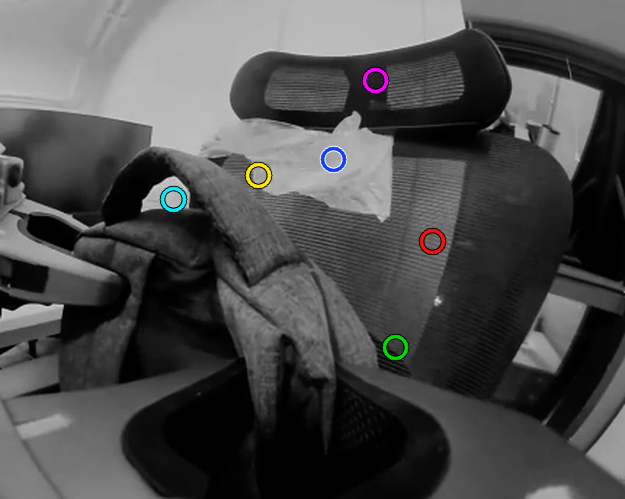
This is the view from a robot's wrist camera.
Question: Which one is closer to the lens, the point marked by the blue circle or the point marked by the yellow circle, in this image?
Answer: The point marked by the blue circle

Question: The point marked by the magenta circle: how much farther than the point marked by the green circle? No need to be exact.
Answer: 5 cm

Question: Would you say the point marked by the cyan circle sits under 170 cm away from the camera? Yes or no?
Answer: Yes

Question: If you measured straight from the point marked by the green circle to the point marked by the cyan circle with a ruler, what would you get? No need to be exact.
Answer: 80 cm

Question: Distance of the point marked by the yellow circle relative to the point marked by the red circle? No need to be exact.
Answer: 22 cm

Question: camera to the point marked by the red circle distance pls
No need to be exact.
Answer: 20 cm

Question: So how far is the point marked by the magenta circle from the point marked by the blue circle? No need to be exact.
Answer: 14 cm

